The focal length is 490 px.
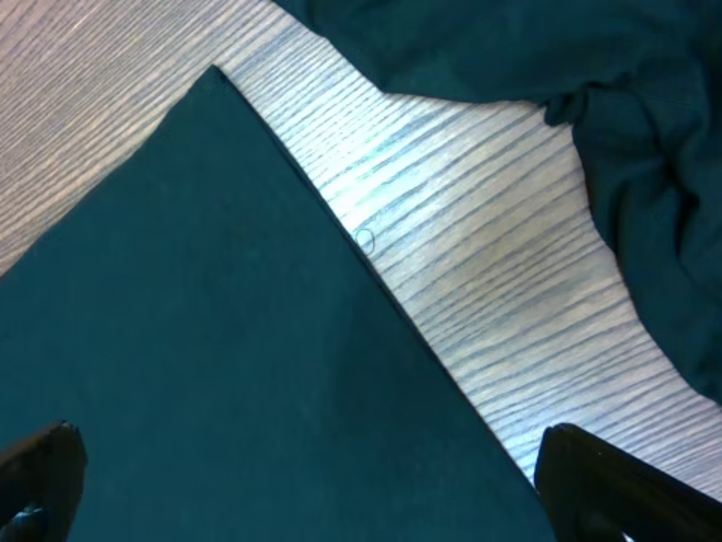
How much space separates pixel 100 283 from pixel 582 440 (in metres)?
0.30

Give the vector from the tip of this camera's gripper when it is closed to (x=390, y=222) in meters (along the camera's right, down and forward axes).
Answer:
(0.026, -0.062, 0.184)

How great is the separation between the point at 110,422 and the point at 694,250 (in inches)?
13.87

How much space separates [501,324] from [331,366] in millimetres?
100

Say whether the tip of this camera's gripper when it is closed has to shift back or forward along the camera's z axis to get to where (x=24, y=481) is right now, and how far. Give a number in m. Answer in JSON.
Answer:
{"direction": "back", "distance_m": 0.024}

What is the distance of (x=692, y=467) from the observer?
0.914 feet

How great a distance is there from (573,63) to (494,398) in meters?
0.18

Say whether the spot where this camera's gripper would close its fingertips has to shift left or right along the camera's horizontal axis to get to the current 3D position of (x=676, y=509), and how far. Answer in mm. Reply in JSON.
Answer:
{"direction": "right", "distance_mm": 50}

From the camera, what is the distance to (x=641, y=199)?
24.7 centimetres

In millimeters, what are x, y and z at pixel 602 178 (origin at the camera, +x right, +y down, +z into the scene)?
(118, -45, 252)

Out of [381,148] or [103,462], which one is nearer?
[381,148]

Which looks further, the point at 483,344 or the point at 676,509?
the point at 483,344

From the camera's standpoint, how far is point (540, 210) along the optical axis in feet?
0.88

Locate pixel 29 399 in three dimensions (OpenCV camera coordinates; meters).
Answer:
(-0.235, 0.092, 0.322)

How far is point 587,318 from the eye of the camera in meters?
0.27

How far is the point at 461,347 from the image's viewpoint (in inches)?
11.18

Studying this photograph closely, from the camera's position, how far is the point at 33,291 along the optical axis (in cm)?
30.9

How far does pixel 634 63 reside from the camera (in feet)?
0.77

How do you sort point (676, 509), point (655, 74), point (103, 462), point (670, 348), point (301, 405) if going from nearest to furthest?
point (676, 509) < point (655, 74) < point (670, 348) < point (301, 405) < point (103, 462)

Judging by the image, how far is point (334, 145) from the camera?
27.6 centimetres

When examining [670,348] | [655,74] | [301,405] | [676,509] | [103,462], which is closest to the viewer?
[676,509]

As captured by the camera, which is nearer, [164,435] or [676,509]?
[676,509]

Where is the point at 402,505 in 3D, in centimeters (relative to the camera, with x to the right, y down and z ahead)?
(2.4, 14.0, 29.7)

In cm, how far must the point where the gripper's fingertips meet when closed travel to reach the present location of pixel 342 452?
21.7

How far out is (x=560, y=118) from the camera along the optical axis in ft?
0.84

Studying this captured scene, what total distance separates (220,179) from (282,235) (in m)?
0.05

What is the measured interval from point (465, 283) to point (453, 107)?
96 millimetres
